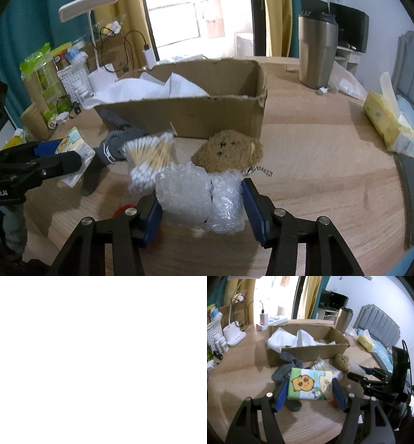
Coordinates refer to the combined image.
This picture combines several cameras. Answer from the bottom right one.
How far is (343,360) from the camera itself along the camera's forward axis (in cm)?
23.5

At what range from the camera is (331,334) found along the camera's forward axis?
1.098ft

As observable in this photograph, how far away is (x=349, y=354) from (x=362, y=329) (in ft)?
6.523

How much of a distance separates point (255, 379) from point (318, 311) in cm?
135.9

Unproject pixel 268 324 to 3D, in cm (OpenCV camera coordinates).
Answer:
(-20.4, -17.3, 32.9)

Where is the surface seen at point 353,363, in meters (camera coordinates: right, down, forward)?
(0.174, 0.018, 0.282)

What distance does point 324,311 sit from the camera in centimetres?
112.2

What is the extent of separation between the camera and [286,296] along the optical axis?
1.838 m

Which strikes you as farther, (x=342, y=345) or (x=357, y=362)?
(x=357, y=362)

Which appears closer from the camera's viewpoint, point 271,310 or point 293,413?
point 293,413

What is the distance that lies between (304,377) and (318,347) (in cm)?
10.9

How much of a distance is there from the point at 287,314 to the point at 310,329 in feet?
7.403

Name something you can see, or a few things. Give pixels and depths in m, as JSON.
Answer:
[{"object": "yellow cartoon animal", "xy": [310, 384], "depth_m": 0.104}, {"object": "open brown cardboard box", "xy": [308, 352], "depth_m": 0.203}, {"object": "wooden tabletop", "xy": [245, 379], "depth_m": 0.153}, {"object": "grey knit sock", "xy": [285, 367], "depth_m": 0.182}]

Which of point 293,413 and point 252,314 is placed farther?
point 252,314

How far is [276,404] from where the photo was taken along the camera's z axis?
64 millimetres

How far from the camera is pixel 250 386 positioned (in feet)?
0.477

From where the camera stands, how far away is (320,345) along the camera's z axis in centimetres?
19.3

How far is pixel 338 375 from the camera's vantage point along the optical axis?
7.93 inches
